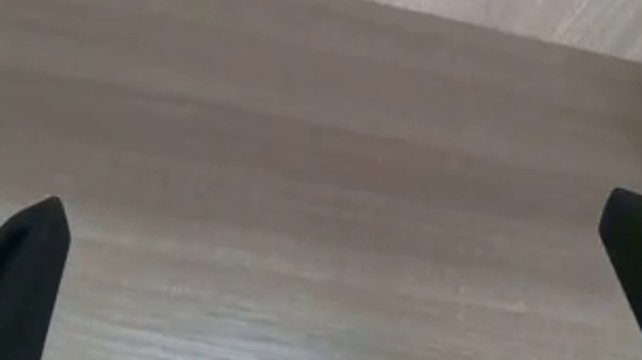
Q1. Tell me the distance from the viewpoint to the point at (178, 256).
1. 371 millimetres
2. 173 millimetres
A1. 1.

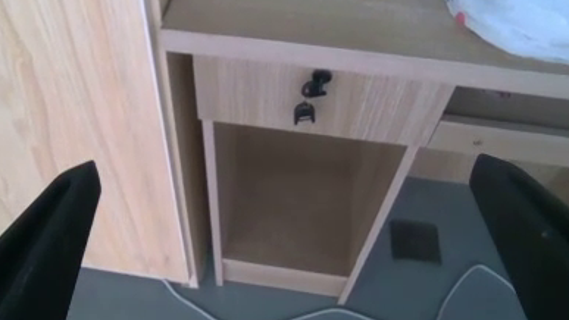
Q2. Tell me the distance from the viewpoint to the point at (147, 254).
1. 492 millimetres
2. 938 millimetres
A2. 2.

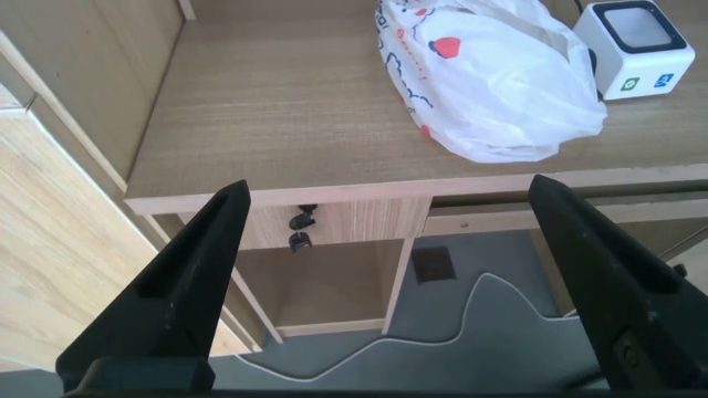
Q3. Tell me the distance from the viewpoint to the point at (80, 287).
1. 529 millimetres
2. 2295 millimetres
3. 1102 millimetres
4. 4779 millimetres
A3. 1.

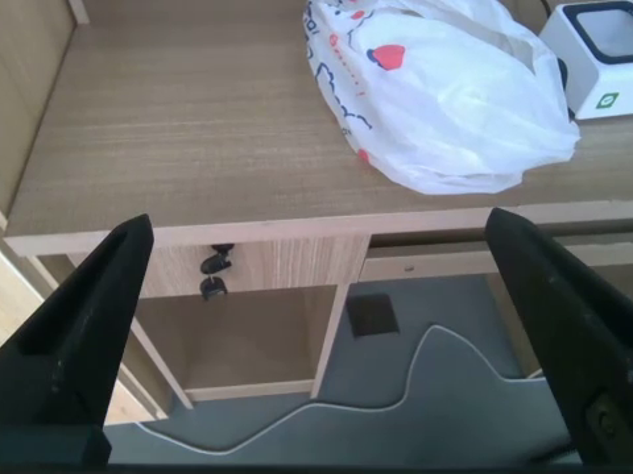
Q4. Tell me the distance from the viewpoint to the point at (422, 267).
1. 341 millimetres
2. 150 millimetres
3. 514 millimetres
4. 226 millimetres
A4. 3.

